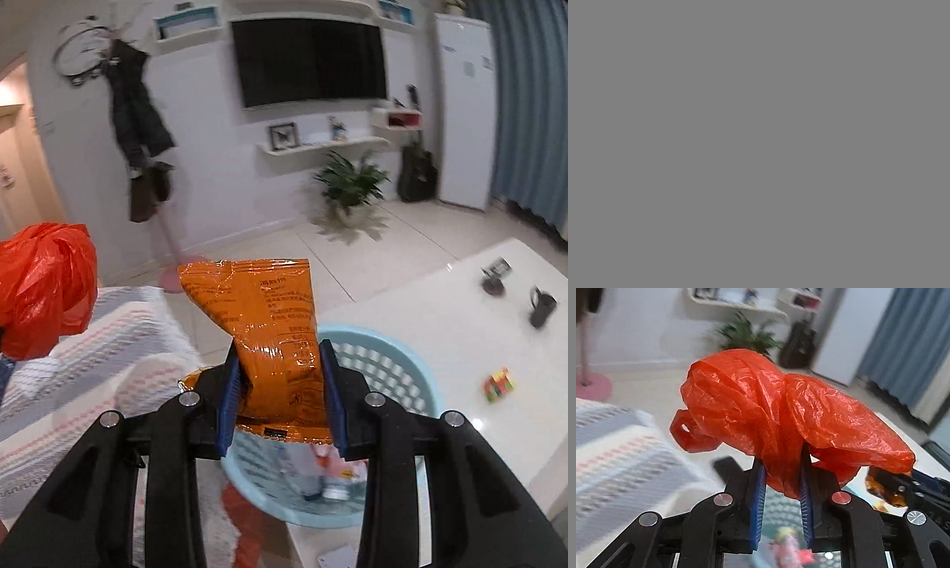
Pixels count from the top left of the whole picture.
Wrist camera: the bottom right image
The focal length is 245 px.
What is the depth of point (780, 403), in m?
0.110
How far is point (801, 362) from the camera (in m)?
2.670
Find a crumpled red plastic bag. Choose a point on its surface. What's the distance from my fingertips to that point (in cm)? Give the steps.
Where the fingertips would meet: pixel (783, 456), depth ≈ 13.1 cm
Crumpled red plastic bag: pixel (783, 415), depth ≈ 10.7 cm
Forward = object depth - fingertip depth = 10.7 - 13.1 = -2.4 cm
Right of the fingertips ≈ 0.0 cm
Down from the fingertips ≈ -2.5 cm
Total distance = sqrt(forward^2 + right^2 + down^2) = sqrt((-2.4)^2 + 0.0^2 + (-2.5)^2) = 3.5 cm
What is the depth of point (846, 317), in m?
2.379
